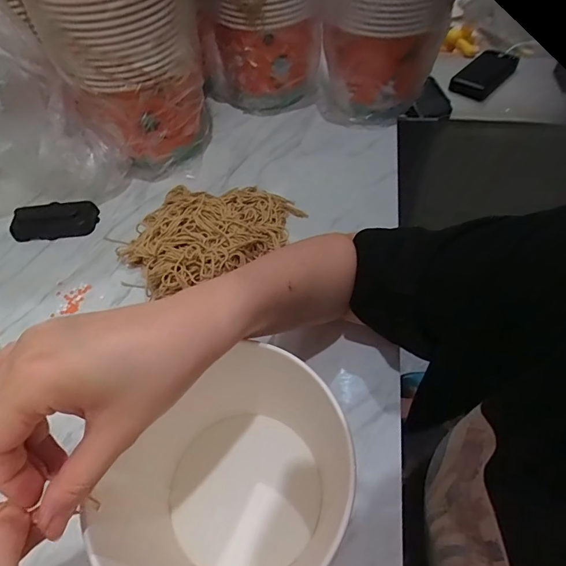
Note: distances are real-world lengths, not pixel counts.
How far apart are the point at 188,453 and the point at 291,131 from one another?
0.49m

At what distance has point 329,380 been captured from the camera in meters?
0.42

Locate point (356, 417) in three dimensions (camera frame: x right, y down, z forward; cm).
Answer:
(7.1, 12.9, 39.5)

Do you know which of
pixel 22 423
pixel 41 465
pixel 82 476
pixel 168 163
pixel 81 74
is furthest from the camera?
pixel 168 163

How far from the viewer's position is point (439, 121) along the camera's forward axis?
2.449 ft

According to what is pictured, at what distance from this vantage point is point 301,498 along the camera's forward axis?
351 mm

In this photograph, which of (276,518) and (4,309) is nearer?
(276,518)

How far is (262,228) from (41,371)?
0.33m

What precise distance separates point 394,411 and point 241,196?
0.996 ft

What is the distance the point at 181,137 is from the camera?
58.6cm

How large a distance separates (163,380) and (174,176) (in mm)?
443

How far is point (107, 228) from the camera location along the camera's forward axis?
54.9 cm

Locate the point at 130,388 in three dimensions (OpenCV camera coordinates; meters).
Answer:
(-0.075, 0.052, 0.203)

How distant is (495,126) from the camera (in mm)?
764

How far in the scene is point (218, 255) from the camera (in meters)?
0.44

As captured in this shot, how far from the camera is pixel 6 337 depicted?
0.47 meters

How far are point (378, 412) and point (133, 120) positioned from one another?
1.470 feet

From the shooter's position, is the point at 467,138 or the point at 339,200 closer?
the point at 339,200

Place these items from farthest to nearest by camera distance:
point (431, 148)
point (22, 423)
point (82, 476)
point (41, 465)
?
point (431, 148) > point (41, 465) > point (82, 476) > point (22, 423)

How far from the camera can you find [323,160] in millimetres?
589

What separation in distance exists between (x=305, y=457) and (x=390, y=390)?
0.11 metres

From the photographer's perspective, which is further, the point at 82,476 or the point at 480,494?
the point at 480,494

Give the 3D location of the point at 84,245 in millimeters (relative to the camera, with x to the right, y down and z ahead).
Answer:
(-260, -49, 539)
